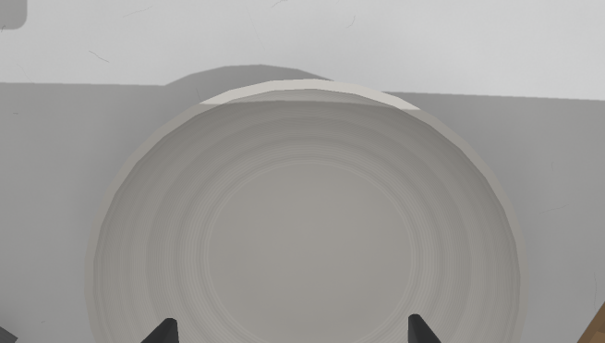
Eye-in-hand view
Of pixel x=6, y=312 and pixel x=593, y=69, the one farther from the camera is pixel x=6, y=312.
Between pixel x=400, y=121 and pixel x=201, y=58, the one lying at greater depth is pixel x=201, y=58.
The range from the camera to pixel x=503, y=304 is 169 millimetres.
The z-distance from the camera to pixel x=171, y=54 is 180 millimetres.
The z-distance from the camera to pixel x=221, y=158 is 177 millimetres.
